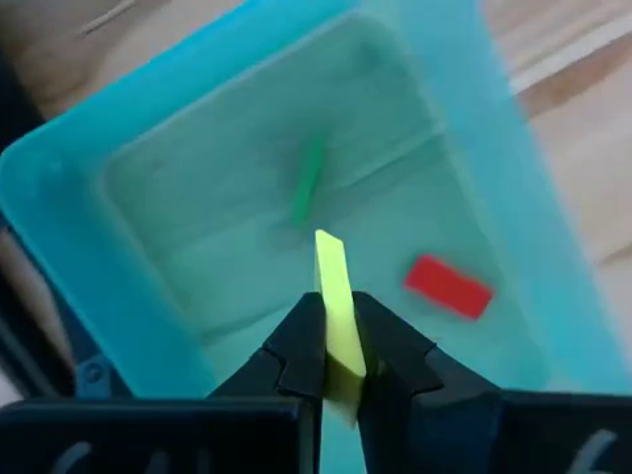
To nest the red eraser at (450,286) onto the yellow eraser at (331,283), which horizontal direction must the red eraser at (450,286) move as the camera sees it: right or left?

left

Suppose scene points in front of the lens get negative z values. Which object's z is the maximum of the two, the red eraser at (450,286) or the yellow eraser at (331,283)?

the yellow eraser

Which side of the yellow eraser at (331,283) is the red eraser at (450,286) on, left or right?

right

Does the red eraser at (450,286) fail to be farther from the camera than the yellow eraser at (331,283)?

no

